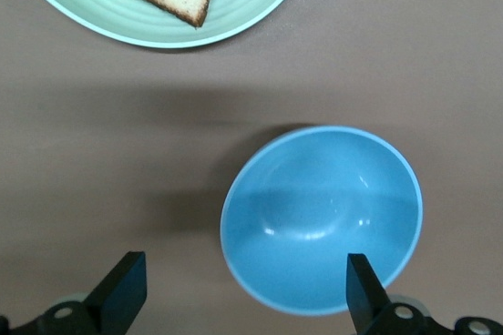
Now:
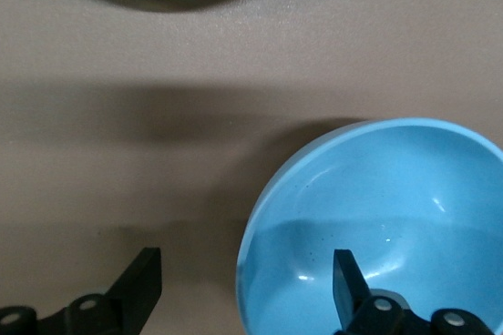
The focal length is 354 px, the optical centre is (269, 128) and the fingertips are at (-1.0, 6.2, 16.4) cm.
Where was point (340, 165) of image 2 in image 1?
[295, 154]
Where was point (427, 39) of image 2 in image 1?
[357, 67]
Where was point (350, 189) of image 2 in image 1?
[303, 170]
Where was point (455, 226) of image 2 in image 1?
[374, 194]
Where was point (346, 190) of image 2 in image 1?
[300, 171]
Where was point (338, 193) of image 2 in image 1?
[294, 173]
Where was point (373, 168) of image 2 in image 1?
[317, 157]
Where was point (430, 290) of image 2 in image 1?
[360, 237]
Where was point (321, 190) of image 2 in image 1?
[282, 171]
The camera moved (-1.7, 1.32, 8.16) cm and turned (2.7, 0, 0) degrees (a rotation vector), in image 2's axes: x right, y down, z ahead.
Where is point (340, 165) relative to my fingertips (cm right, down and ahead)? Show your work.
Match in image 1: (295, 154)
Lens distortion: small
Without the rotation = (295, 154) rotated by (-2.7, 0, 0) degrees = (295, 171)
Disparity in x = 295 − 340 = -45 px
Pixels from centre = 295 − 269 = 26 px
Depth = (focal length × move right − pixels from centre × move ahead) / disparity = (354 × (-1.7) − 26 × 8.16) / (-45) = (-601.8 − 212.16) / (-45) = -813.96 / (-45) = 18.1 cm
Right of the camera = (x − centre x) × depth / focal length = (340 − 269) × 18.1 / 354 = 3.6 cm
Down from the camera = (y − centre y) × depth / focal length = (165 − 128) × 18.1 / 354 = 1.9 cm
Offset = (right, down, depth) − fingertips = (3.6, 1.9, 18.1) − (-1.0, 6.2, 16.4) = (4.6, -4.3, 1.7) cm
Between the fingers? no
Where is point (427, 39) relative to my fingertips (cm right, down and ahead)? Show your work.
Match in image 1: (357, 67)
Lens distortion: small
Without the rotation = (357, 67) rotated by (-2.7, 0, 0) degrees = (356, 84)
Disparity in x = 356 − 427 = -71 px
Pixels from centre = 356 − 269 = 87 px
Depth = (focal length × move right − pixels from centre × move ahead) / disparity = (354 × (-1.7) − 87 × 8.16) / (-71) = (-601.8 − 709.92) / (-71) = -1311.72 / (-71) = 18.5 cm
Right of the camera = (x − centre x) × depth / focal length = (427 − 269) × 18.5 / 354 = 8.3 cm
Down from the camera = (y − centre y) × depth / focal length = (39 − 128) × 18.5 / 354 = -4.7 cm
Offset = (right, down, depth) − fingertips = (8.3, -4.7, 18.5) − (-1.0, 6.2, 16.4) = (9.3, -10.9, 2.1) cm
Between the fingers? no
